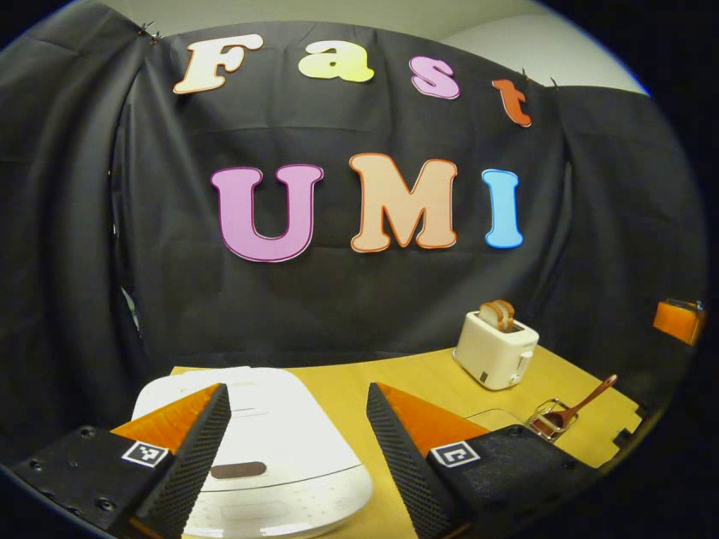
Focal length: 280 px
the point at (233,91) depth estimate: 555 millimeters
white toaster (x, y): (495,349)
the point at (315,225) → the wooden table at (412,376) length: 508 millimeters
